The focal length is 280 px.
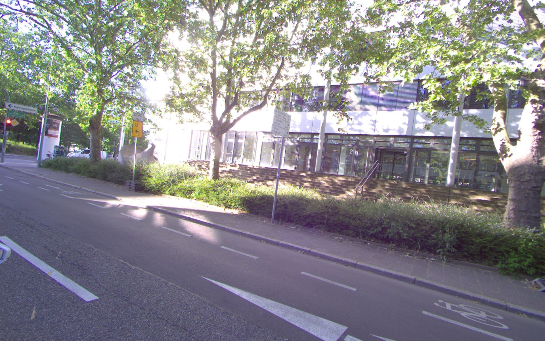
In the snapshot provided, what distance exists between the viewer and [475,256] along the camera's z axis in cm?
679

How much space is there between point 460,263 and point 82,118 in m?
19.5

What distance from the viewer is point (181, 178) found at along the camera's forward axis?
13.2 m

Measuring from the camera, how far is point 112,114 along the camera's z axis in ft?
61.8

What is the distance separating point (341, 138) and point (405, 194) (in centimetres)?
1342

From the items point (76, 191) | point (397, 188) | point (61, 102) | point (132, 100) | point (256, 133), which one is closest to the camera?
point (76, 191)

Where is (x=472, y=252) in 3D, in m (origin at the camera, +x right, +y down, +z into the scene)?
(4.70, 1.68, 6.61)

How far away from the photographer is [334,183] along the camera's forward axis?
16.5 meters

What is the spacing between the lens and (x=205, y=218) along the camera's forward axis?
29.1ft

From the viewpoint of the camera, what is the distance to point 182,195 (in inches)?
469

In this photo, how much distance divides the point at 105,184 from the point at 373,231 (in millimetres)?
13704

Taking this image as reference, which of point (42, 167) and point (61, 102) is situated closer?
point (42, 167)

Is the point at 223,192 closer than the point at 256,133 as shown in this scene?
Yes

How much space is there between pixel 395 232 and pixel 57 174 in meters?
18.7

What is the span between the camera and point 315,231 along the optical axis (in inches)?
339

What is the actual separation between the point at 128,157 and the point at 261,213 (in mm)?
9922

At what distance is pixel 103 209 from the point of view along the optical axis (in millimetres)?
8415

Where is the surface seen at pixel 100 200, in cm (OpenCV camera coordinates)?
(-624, 78, 1007)

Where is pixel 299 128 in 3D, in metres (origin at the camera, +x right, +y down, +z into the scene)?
(2.14, -4.07, 23.62)

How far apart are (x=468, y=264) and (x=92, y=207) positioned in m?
10.4

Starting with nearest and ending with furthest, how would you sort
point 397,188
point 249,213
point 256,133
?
point 249,213 < point 397,188 < point 256,133

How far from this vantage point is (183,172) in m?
13.2

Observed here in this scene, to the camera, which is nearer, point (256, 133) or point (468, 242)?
point (468, 242)
